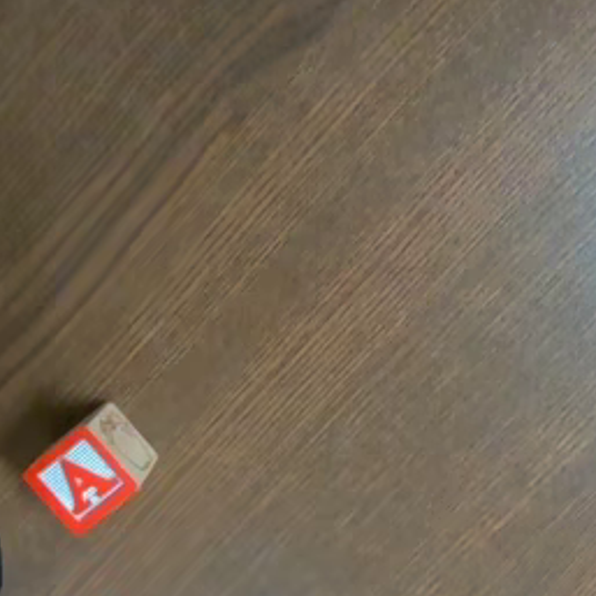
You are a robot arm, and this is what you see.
[INFO] true width of the red-lettered cube at (x=86, y=476) (cm): 3.9
[INFO] the red-lettered cube at (x=86, y=476) distance to camera (cm): 26.2
